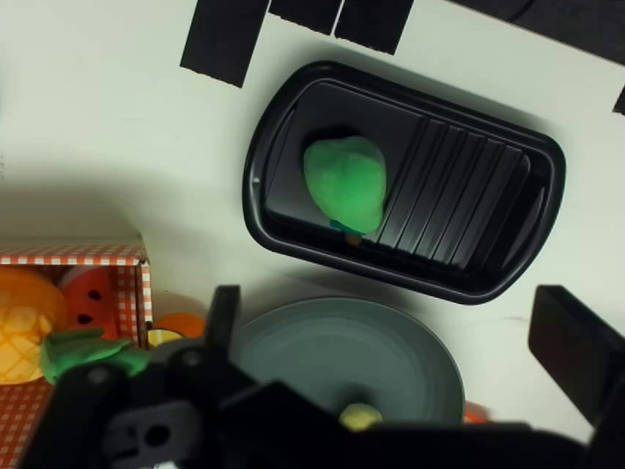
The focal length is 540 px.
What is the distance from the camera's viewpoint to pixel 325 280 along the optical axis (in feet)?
1.591

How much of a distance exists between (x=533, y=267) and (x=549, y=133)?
0.398 feet

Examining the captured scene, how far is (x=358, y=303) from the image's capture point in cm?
47.0

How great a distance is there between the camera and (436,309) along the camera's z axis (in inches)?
19.99

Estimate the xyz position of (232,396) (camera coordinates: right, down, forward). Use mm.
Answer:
(-14, 29, 95)

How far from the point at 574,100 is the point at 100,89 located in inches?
14.88

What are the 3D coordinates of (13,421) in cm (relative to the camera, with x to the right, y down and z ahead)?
(-24.6, 15.4, 42.6)

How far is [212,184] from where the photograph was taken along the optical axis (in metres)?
0.442

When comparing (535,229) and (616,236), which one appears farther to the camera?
(616,236)

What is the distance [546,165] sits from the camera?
43.9 centimetres

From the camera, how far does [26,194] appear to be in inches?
16.78

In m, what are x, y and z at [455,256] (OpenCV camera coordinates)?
(0.125, 0.019, 0.484)

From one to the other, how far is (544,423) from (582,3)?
0.399 meters

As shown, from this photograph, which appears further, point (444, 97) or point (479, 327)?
point (479, 327)

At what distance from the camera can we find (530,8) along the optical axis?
423 millimetres

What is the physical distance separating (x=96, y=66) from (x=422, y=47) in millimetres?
250

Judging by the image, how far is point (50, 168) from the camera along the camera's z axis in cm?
42.1

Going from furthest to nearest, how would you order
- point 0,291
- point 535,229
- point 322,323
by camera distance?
point 322,323 → point 535,229 → point 0,291

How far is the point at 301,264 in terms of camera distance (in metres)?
0.477

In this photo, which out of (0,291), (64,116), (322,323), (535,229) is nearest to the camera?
(0,291)

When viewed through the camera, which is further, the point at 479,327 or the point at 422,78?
the point at 479,327

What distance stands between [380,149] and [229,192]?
129 mm

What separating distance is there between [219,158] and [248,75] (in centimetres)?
6.9
